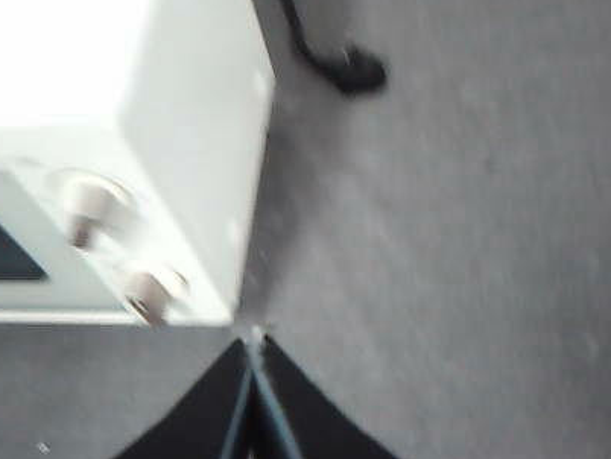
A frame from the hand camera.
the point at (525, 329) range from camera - 39.7 cm
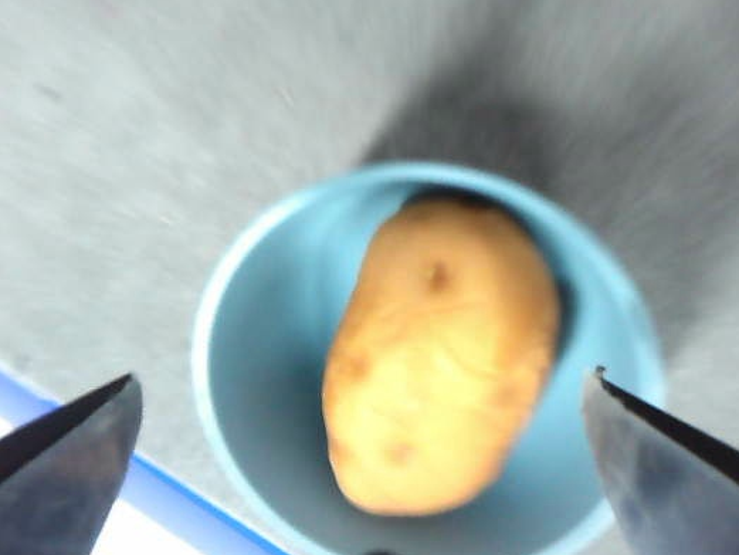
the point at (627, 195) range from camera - 19.4 cm
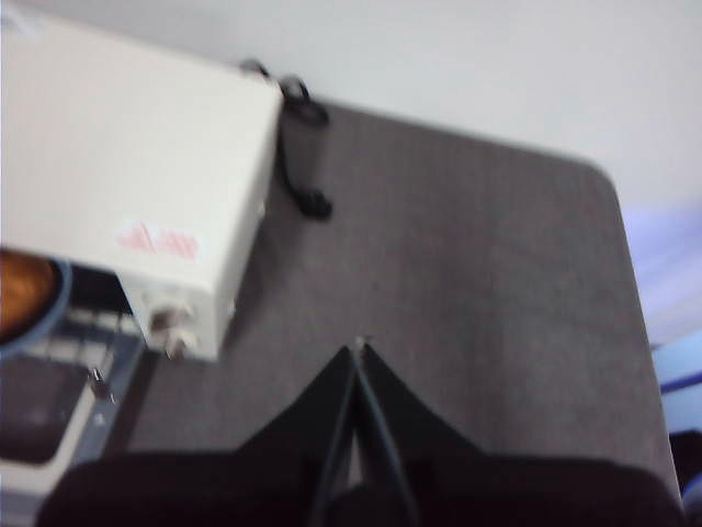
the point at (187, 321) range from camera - 37.9 cm
